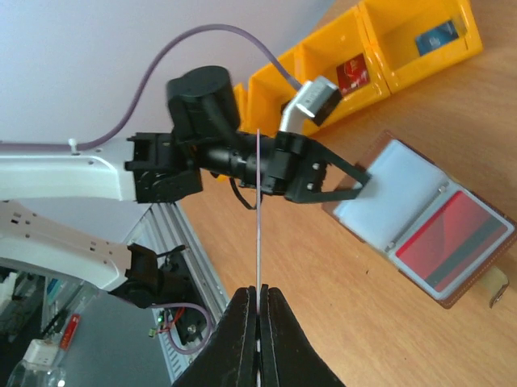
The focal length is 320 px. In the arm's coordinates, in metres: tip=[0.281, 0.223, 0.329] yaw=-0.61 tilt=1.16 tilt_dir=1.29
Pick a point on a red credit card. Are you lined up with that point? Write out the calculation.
Red credit card: pixel (462, 230)
Spot straight below the gripper: (461, 373)
Error right in the picture: about 0.050 m
Error up in the picture: about 0.098 m
Picture right, in the arm's axes = (cos(yaw), sin(yaw)) = (cos(-0.61), sin(-0.61)) = (0.820, -0.573)
Picture up, in the arm's axes = (-sin(yaw), cos(yaw)) = (0.573, 0.820)
Move = error right * picture right + error up * picture up = 0.050 * (0.820, -0.573) + 0.098 * (0.573, 0.820) = (0.097, 0.052) m
New position = tip + move = (0.281, 0.223) + (0.097, 0.052) = (0.378, 0.275) m
Length of the move = sqrt(0.097^2 + 0.052^2) = 0.110 m
Lined up (within 0.02 m)? 0.110 >= 0.02, so no
